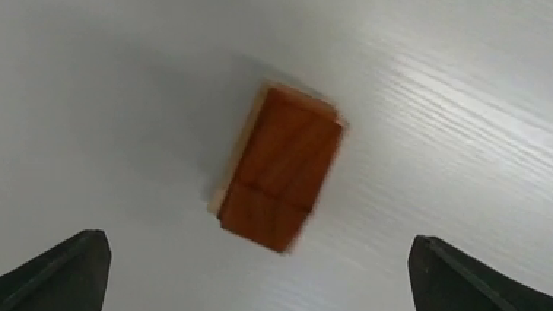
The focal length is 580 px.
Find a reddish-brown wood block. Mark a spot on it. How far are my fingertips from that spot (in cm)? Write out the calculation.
Where the fingertips would meet: pixel (253, 248), depth ~ 14.9 cm
Reddish-brown wood block: pixel (291, 136), depth ~ 22.8 cm
Forward = object depth - fingertip depth = 22.8 - 14.9 = 7.9 cm
Right of the fingertips ~ 1.3 cm
Down from the fingertips ~ -3.3 cm
Distance = sqrt(forward**2 + right**2 + down**2) = sqrt(7.9**2 + 1.3**2 + (-3.3)**2) = 8.7 cm
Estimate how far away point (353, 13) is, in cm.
28.6
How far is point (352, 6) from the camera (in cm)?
28.5
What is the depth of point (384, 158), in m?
0.299
